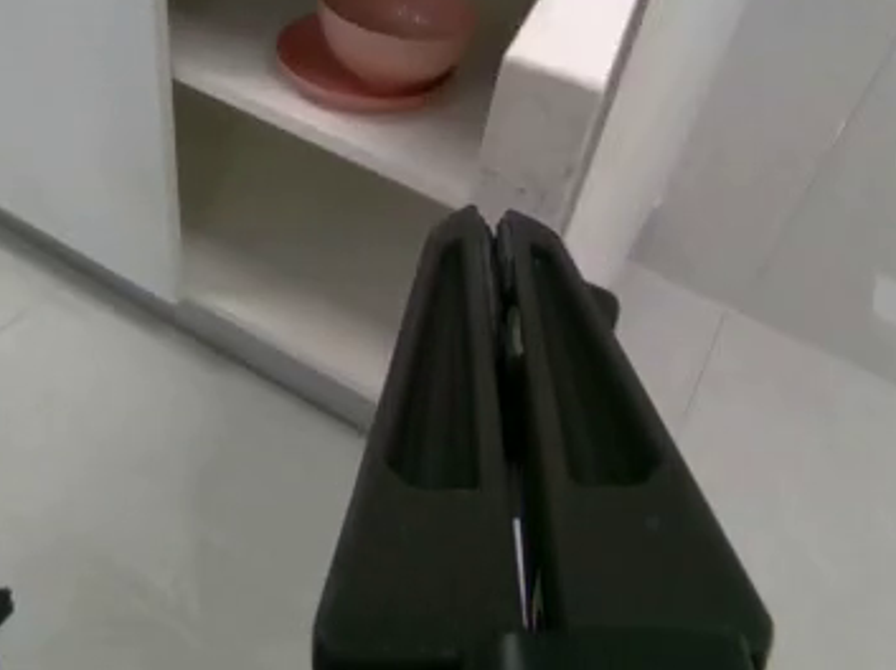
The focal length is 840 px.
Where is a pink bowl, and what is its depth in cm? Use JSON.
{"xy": [384, 52], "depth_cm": 70.9}
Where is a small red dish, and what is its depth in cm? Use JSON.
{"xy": [313, 67], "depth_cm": 74.8}
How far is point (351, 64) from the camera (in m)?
0.738
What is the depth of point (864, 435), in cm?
109.0
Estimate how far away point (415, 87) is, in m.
0.741
